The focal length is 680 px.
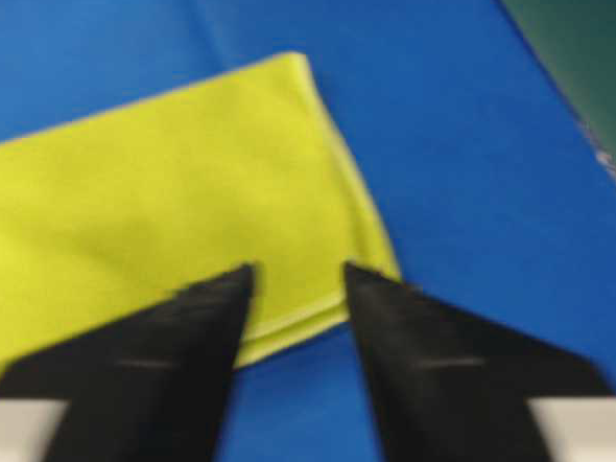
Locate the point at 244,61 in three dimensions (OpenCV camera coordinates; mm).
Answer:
(-37, -99, 398)

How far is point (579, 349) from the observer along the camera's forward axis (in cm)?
31.8

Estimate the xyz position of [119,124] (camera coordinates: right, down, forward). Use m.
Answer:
(-0.101, -0.057, 0.364)

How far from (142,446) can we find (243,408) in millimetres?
233

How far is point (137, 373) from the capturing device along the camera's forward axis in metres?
0.083

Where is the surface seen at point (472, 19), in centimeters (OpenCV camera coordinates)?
(10.0, -12.9, 41.9)

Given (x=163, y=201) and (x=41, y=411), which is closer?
(x=41, y=411)

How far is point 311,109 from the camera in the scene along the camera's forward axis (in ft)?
1.231

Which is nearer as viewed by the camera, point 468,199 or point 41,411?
point 41,411

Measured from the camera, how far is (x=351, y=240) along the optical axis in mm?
337

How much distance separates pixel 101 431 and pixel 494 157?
32.6 centimetres

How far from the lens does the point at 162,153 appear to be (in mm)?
356

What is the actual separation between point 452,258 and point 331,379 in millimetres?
88

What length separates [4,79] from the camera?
1.271ft

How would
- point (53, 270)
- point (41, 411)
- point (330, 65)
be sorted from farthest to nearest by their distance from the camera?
point (330, 65) > point (53, 270) > point (41, 411)

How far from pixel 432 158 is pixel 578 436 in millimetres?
300

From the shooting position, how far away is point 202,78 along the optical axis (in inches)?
15.40

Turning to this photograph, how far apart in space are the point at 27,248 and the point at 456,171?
22.2 centimetres

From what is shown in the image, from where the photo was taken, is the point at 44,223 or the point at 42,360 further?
the point at 44,223

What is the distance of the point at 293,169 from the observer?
358 millimetres

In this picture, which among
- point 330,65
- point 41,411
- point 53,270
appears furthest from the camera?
point 330,65

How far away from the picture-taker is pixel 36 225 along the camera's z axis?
33.2cm
